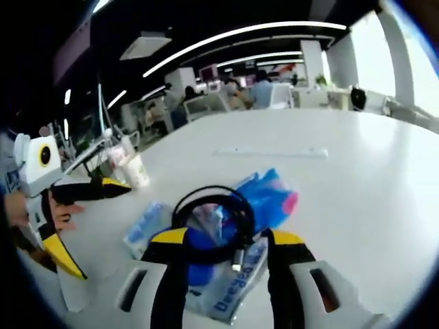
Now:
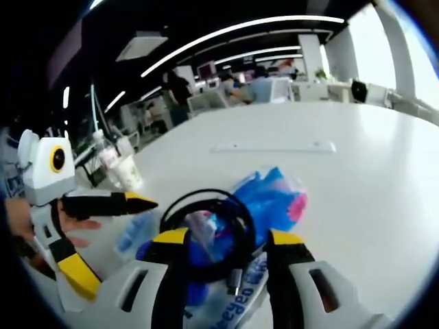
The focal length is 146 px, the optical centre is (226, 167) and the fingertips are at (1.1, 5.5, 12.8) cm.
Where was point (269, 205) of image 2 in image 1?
[266, 201]
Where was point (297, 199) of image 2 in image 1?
[290, 196]
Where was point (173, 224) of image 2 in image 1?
[180, 218]
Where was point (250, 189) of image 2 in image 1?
[250, 187]
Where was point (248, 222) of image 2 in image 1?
[249, 213]
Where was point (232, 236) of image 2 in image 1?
[235, 224]
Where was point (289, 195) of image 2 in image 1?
[283, 193]
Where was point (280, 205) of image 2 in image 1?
[276, 201]
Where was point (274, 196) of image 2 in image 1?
[271, 193]
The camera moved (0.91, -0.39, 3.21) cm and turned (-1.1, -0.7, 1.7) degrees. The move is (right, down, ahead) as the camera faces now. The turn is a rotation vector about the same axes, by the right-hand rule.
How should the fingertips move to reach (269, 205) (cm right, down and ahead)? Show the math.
Same point in image 1: (266, 201)
Lens distortion: small
Without the rotation = (266, 201) rotated by (1.1, 0.7, -1.7) degrees = (269, 197)
Parallax in y = 197 − 205 = -8 px, too small to triangulate
Depth by eye ≈ 16.5 cm
Right of the camera ≈ 5.2 cm
Down from the camera ≈ 4.7 cm
From the fingertips = (right, down, depth) − fingertips = (5.2, 4.7, 16.5) − (1.1, 5.5, 12.8) = (4.1, -0.8, 3.7) cm
Would closing now pinch that exact spot? no
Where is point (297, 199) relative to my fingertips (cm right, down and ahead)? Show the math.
Same point in image 1: (290, 196)
Lens distortion: small
Without the rotation = (290, 196) rotated by (1.1, 0.7, -1.7) degrees = (293, 191)
Parallax in y = 191 − 199 = -8 px, too small to triangulate
Depth by eye ≈ 16.0 cm
Right of the camera ≈ 8.7 cm
Down from the camera ≈ 3.9 cm
From the fingertips = (right, down, depth) − fingertips = (8.7, 3.9, 16.0) − (1.1, 5.5, 12.8) = (7.6, -1.6, 3.2) cm
Would closing now pinch that exact spot? no
